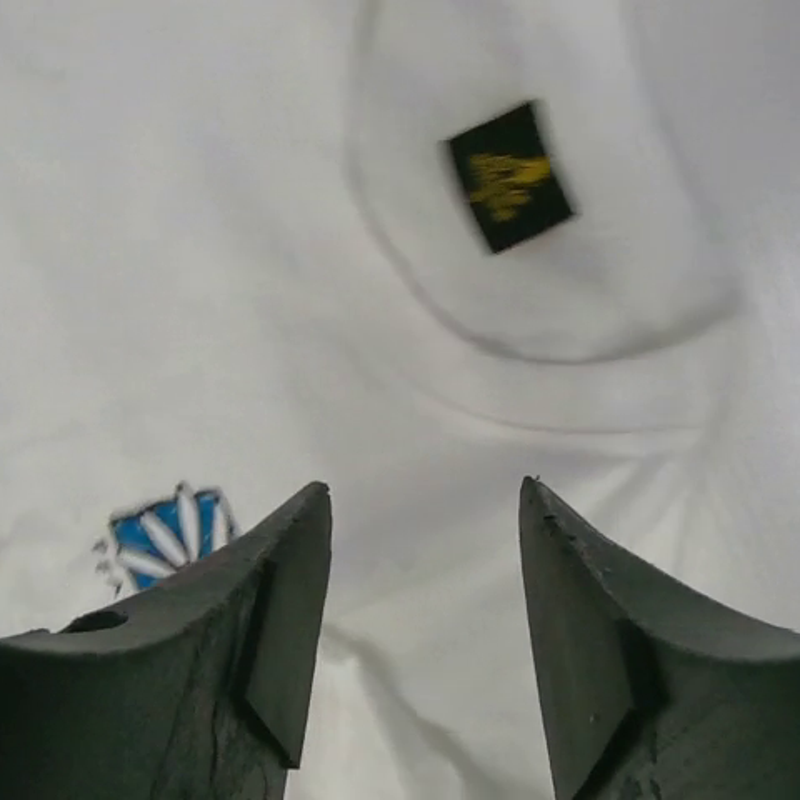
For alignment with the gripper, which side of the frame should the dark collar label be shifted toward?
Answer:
left
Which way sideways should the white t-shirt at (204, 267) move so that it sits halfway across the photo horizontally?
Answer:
right
